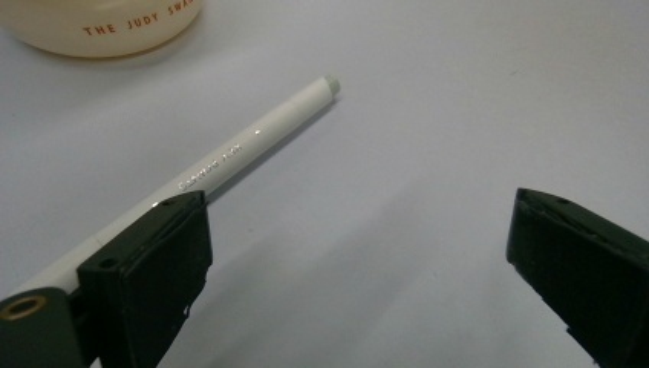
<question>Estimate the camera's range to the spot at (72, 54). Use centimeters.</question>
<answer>15.5 cm</answer>
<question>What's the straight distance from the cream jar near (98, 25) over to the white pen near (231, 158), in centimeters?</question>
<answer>8.7 cm</answer>
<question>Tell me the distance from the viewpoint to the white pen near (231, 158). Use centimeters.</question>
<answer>13.1 cm</answer>
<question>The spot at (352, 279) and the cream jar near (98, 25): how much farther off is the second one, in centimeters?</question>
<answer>2.3 cm</answer>
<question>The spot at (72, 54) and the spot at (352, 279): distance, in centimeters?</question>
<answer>16.4 cm</answer>
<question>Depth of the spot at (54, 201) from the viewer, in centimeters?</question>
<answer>12.5 cm</answer>
